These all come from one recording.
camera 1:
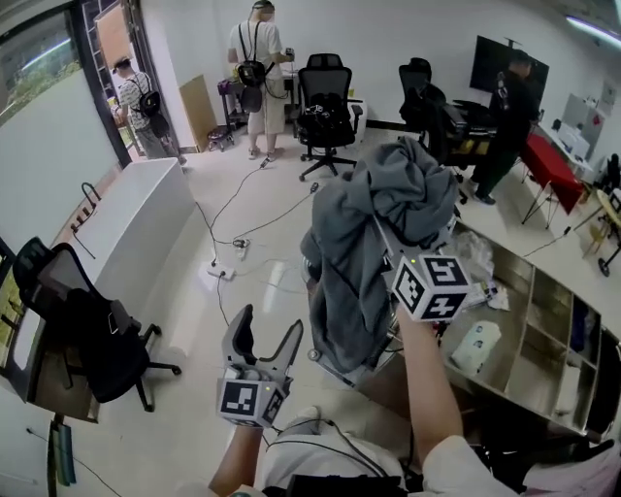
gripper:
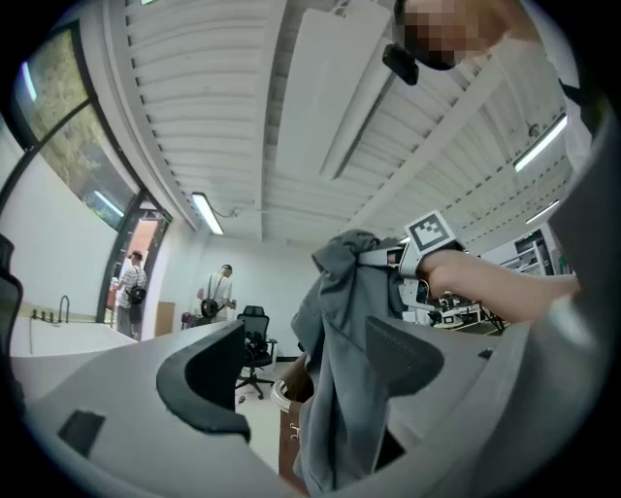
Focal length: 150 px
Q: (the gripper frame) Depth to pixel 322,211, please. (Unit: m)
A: Roughly 2.71 m
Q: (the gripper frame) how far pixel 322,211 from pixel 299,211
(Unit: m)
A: Roughly 0.44 m
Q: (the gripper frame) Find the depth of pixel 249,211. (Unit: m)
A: Roughly 2.58 m
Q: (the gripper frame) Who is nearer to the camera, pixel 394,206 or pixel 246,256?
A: Pixel 394,206
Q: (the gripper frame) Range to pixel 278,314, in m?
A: Roughly 3.12 m
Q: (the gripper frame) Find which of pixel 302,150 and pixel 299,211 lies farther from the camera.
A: Pixel 299,211
